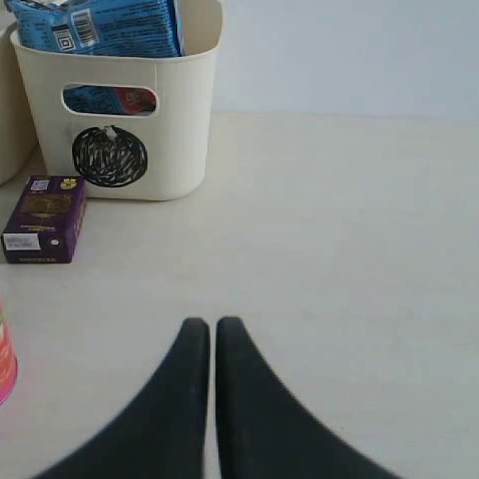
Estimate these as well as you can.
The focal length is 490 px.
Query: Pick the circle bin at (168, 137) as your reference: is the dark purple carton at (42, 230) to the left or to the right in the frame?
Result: left
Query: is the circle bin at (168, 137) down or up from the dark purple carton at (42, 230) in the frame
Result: up
